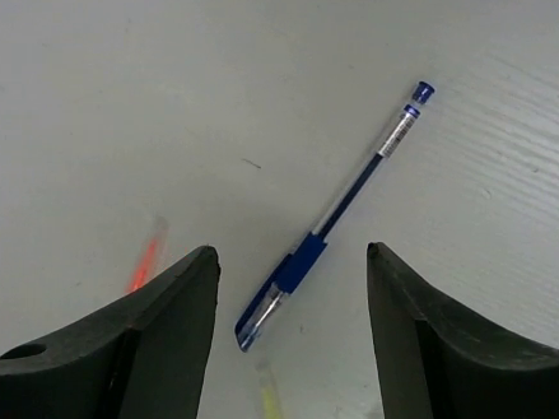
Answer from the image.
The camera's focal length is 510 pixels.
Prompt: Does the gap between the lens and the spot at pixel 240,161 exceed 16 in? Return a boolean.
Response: false

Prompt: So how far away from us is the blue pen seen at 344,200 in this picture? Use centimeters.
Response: 23.1 cm

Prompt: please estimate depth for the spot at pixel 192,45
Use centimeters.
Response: 25.1 cm

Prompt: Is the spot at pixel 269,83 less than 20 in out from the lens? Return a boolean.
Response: true

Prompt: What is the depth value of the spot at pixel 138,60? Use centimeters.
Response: 25.9 cm

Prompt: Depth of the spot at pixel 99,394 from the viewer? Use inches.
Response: 2.7 in

